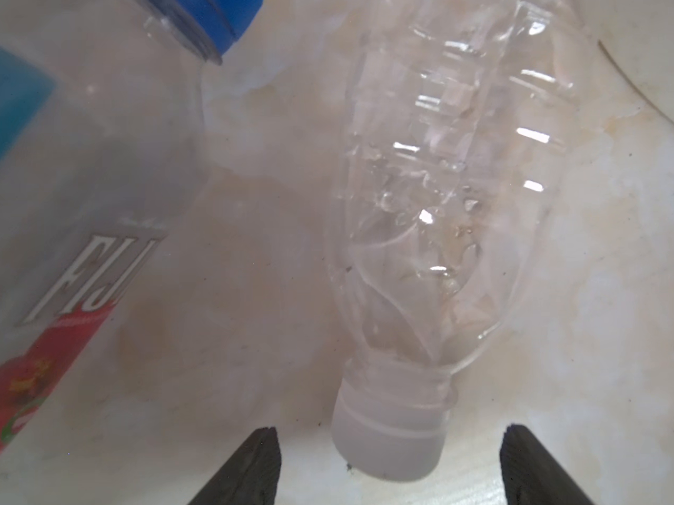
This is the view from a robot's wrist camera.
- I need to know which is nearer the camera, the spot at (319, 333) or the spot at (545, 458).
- the spot at (545, 458)
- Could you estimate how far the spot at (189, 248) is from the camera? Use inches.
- 4.8 inches
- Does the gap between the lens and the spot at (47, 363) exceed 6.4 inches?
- no
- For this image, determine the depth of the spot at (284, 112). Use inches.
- 4.7 inches
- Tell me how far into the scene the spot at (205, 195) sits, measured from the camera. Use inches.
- 4.8 inches
